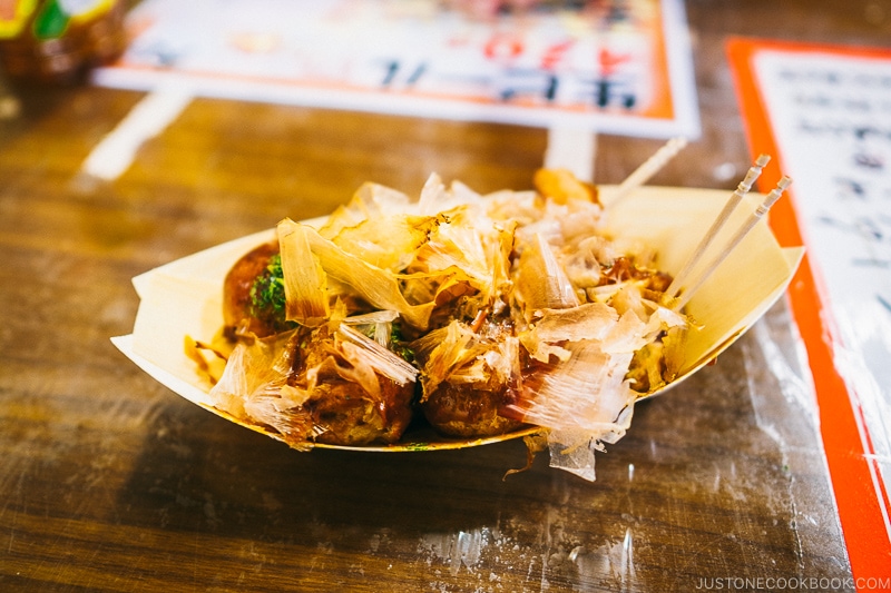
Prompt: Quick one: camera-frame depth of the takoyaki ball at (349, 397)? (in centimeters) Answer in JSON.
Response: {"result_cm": 20.3}

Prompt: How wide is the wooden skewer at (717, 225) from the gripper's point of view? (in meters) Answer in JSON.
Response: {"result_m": 0.003}

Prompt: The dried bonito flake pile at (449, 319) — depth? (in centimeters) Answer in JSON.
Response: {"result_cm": 22.1}

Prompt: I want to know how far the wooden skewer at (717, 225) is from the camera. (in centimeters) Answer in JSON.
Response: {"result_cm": 20.7}

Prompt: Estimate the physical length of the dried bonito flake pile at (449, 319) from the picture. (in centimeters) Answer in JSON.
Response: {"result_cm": 13.8}

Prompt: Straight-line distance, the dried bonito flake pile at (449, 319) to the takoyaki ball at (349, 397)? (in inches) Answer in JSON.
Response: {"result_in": 1.5}

